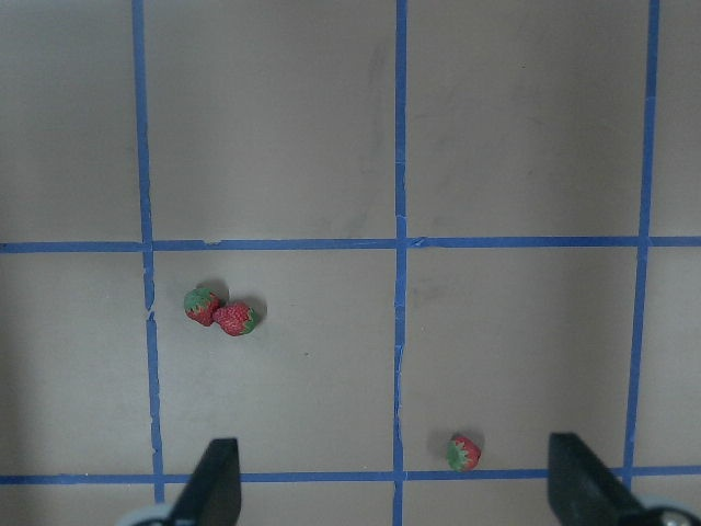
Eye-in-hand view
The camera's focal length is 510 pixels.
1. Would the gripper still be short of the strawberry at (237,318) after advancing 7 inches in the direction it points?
yes
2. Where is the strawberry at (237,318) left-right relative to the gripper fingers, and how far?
left 12.1 centimetres
